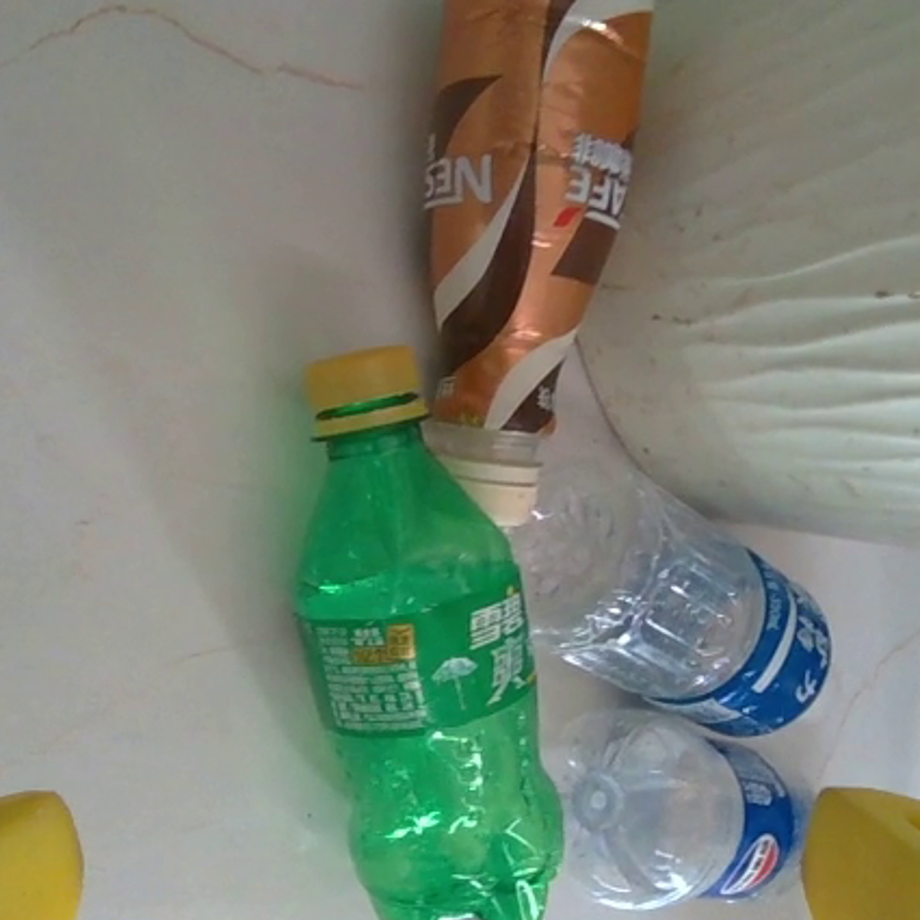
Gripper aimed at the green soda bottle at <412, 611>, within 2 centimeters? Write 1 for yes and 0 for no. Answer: 0
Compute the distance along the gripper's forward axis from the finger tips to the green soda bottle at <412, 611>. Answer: Roughly 10.8 centimeters ahead of the tips.
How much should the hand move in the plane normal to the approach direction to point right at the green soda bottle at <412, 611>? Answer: Shift 0.6 centimeters left and 3.9 centimeters down.
